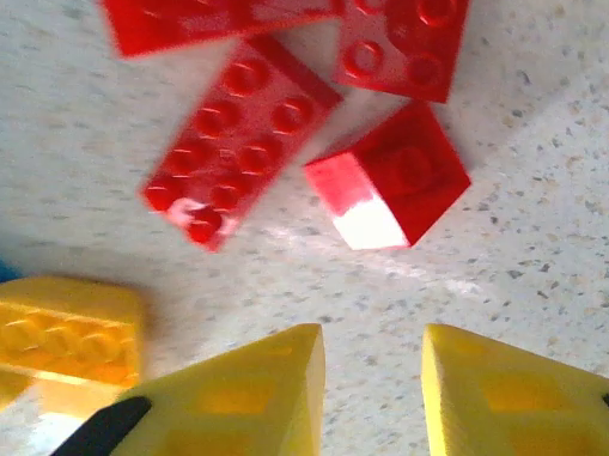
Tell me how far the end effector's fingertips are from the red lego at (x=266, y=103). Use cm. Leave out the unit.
7.2
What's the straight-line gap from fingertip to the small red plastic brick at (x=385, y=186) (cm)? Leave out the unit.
4.6
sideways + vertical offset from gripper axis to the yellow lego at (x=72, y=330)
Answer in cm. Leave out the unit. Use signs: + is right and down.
[-11.1, 5.7]
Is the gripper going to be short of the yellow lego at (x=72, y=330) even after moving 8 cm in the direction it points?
No.
